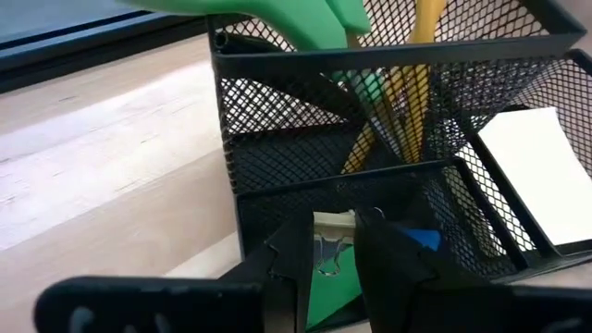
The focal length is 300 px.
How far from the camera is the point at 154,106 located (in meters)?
0.176

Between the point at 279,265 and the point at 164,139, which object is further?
the point at 164,139

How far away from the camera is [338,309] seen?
0.122 m

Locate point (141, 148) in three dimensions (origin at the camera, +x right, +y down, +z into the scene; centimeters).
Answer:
(-8.4, -1.1, 15.9)

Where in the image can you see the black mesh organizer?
[370,120]

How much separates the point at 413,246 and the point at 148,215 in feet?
0.391

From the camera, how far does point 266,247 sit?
72mm

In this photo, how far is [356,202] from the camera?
0.149 m

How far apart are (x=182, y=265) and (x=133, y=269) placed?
20 mm

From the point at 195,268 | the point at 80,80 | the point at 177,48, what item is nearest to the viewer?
the point at 195,268

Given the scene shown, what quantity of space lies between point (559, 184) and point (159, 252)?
0.226 metres

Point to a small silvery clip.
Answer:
(331, 252)

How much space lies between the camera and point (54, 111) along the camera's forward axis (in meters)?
0.164

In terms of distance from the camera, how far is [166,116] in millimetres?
174

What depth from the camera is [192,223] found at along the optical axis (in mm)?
141

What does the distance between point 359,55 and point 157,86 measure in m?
0.148

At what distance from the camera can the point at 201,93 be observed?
18.6cm

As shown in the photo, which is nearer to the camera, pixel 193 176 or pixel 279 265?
pixel 279 265

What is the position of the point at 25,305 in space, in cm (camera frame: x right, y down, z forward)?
(-10.5, 5.2, 11.4)
